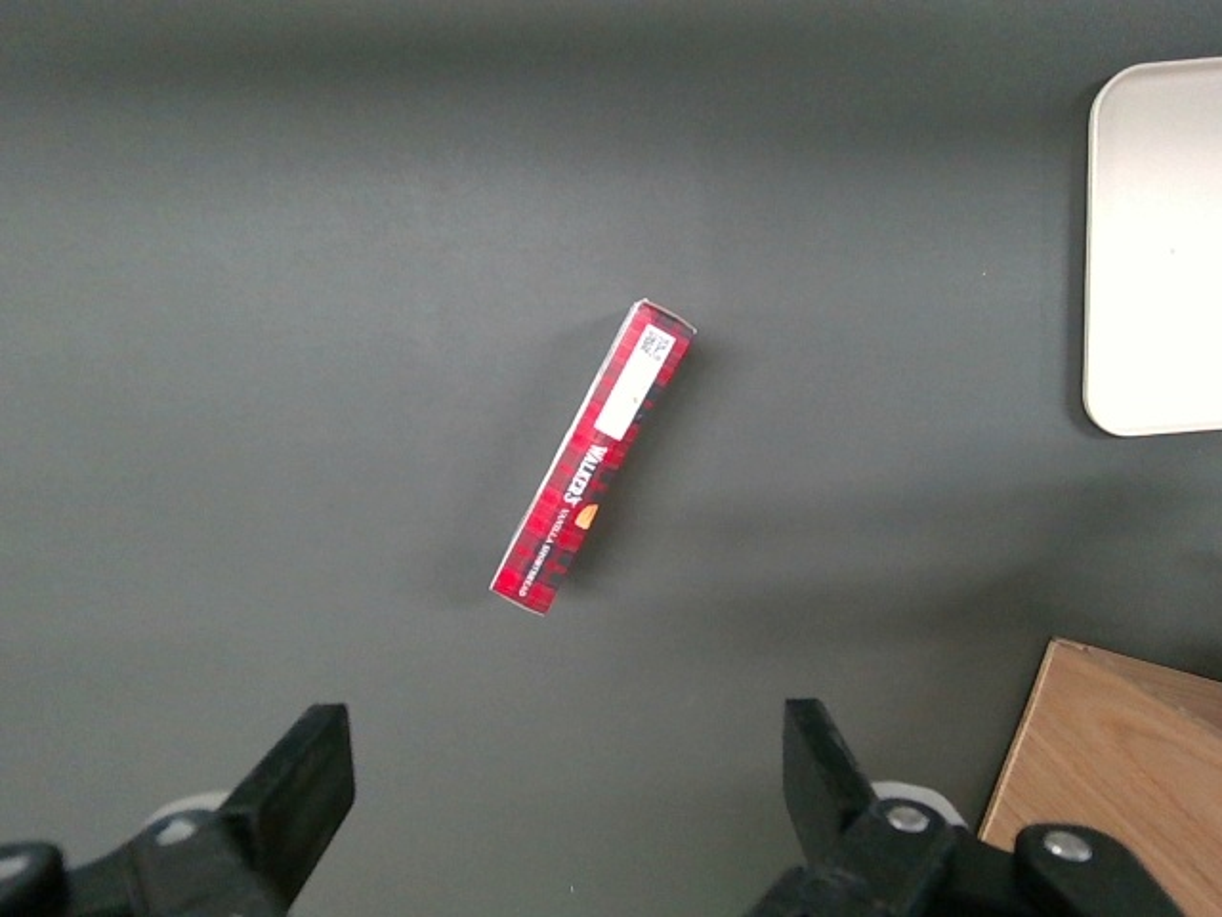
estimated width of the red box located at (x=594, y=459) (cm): 4.0
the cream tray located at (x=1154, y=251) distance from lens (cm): 54.9
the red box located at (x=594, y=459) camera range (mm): 483
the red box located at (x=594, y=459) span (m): 0.219
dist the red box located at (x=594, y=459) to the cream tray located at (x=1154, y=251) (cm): 44.8
